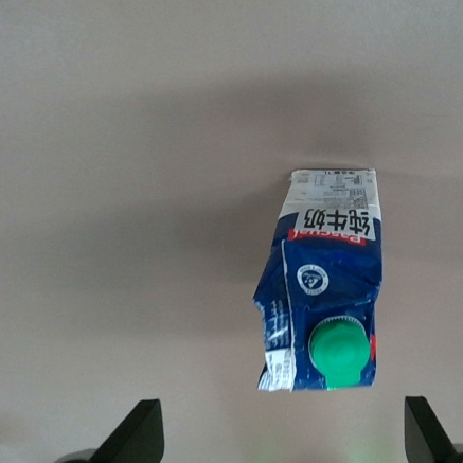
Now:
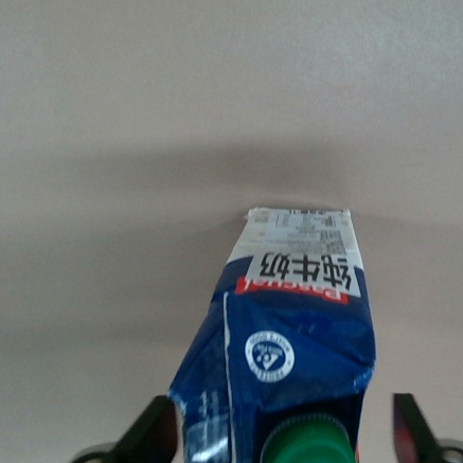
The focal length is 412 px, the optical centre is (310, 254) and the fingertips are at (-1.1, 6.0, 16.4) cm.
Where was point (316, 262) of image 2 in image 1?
[344, 215]
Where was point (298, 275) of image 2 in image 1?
[331, 226]
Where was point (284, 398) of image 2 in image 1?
[323, 304]
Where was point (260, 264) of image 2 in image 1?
[304, 218]
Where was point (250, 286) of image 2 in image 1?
[298, 235]
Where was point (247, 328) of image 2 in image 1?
[297, 262]
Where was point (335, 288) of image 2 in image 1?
[357, 234]
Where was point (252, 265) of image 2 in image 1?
[298, 219]
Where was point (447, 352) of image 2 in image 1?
[461, 283]
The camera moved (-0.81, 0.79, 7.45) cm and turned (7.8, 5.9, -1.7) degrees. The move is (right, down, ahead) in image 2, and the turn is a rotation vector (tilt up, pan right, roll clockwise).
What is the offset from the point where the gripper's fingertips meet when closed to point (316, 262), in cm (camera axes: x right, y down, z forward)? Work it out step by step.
Match in image 1: (344, 215)
Lens distortion: small
Without the rotation = (344, 215) rotated by (-7.8, -5.9, 1.7) degrees = (302, 272)
Parallax in x = 302 − 316 = -14 px
Pixels from centre = 302 − 310 = -8 px
Depth = (focal length × move right − pixels from centre × move ahead) ÷ parallax = (412 × (-0.81) − (-8) × 7.45) ÷ (-14) = (-333.72 − (-59.6)) ÷ (-14) = -274.12 ÷ (-14) = 19.6 cm
Right of the camera = (x − centre x) × depth ÷ focal length = (316 − 310) × 19.6 ÷ 412 = 0.3 cm
Down from the camera = (y − centre y) × depth ÷ focal length = (262 − 254) × 19.6 ÷ 412 = 0.4 cm
From the fingertips = (right, down, depth) − fingertips = (0.3, 0.4, 19.6) − (-1.1, 6.0, 16.4) = (1.4, -5.6, 3.2) cm
Between the fingers? no
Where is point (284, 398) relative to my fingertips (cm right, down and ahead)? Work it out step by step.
Match in image 1: (323, 304)
Lens distortion: small
Without the rotation = (323, 304) rotated by (-7.8, -5.9, 1.7) degrees = (278, 362)
Parallax in y = 362 − 398 = -36 px
Pixels from centre = 362 − 254 = 108 px
Depth = (focal length × move down − pixels from centre × move ahead) ÷ parallax = (412 × 0.79 − 108 × 7.45) ÷ (-36) = (325.48 − 804.6) ÷ (-36) = -479.12 ÷ (-36) = 13.3 cm
Right of the camera = (x − centre x) × depth ÷ focal length = (284 − 310) × 13.3 ÷ 412 = -0.8 cm
Down from the camera = (y − centre y) × depth ÷ focal length = (398 − 254) × 13.3 ÷ 412 = 4.6 cm
From the fingertips = (right, down, depth) − fingertips = (-0.8, 4.6, 13.3) − (-1.1, 6.0, 16.4) = (0.3, -1.4, -3.1) cm
Between the fingers? maybe
